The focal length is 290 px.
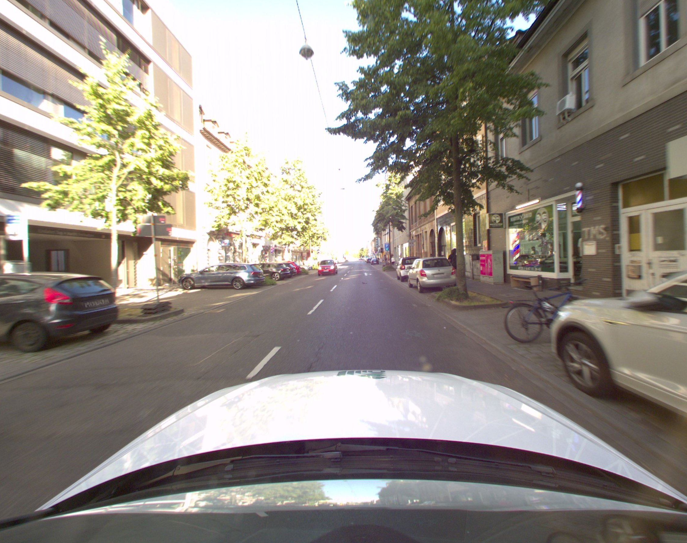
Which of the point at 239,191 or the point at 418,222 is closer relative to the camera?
the point at 239,191

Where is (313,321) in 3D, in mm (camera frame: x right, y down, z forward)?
(-697, 1189, 7223)

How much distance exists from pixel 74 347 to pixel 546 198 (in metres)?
13.5

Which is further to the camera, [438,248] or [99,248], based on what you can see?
[438,248]

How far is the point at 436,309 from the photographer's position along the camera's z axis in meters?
8.83

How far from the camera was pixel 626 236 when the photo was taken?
721 cm

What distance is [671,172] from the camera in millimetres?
4525

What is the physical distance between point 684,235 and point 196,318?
11888 mm

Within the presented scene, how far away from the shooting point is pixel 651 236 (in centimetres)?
658

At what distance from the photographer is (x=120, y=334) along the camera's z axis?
7.10 metres

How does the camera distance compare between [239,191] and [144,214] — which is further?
[239,191]

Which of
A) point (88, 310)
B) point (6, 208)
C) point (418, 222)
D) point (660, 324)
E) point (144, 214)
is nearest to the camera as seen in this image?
point (660, 324)

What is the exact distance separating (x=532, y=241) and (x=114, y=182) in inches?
864

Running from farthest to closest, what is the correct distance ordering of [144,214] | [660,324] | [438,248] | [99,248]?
[438,248] > [99,248] > [144,214] > [660,324]

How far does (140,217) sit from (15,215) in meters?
5.24

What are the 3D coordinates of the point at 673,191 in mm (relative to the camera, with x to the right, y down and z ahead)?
(8643, -2081, 7196)

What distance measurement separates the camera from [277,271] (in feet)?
76.0

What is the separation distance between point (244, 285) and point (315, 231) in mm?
28177

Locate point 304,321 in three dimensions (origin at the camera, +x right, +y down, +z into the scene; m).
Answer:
(-0.92, 1.18, 7.26)

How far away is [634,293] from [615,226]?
6.94 meters

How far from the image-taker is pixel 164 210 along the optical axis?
10.1 metres

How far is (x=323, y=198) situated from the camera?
92.2 feet

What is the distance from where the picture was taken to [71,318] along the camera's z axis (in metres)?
6.12
